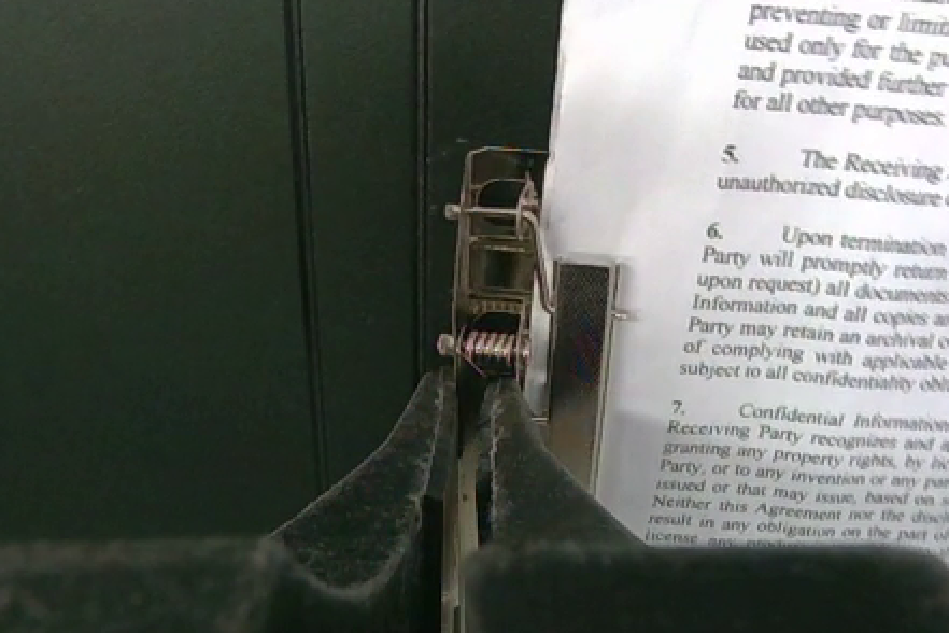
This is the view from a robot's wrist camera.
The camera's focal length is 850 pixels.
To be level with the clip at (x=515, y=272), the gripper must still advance 0.4 inches.
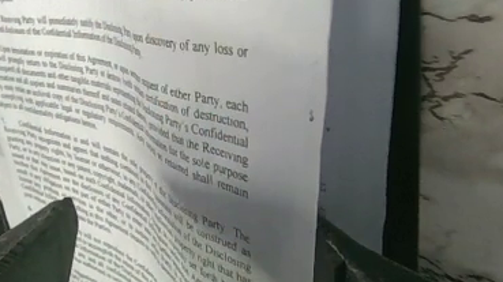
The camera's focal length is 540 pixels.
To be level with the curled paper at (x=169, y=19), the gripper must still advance 1.8 inches.
